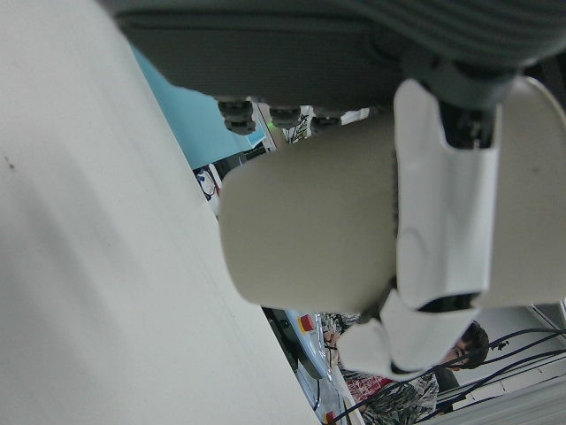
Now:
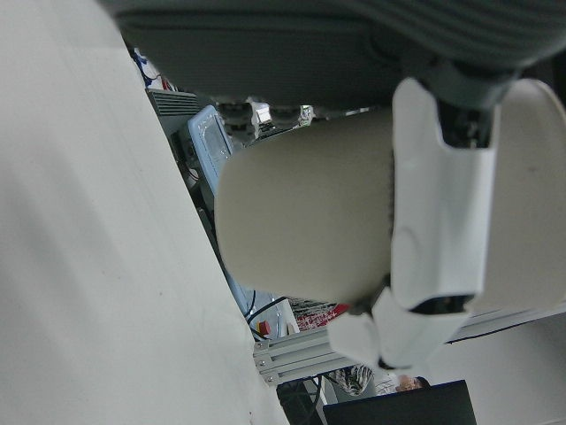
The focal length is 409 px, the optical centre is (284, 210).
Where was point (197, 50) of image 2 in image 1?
on the gripper
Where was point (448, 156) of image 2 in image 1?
moved
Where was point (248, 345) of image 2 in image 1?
out of view
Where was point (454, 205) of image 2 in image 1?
moved
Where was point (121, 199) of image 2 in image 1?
[228, 357]
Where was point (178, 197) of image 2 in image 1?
[260, 327]
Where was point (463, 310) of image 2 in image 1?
on the gripper
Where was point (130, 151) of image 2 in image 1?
[225, 303]
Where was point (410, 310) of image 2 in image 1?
on the gripper
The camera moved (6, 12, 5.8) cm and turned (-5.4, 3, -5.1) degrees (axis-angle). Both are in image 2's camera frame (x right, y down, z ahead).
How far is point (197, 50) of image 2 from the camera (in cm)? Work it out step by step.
In image 1: it moves with the camera, so can't triangulate
Estimated depth ≈ 8.0 cm
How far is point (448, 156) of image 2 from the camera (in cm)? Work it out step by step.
In image 1: it moved, so can't triangulate
Estimated depth ≈ 7.2 cm
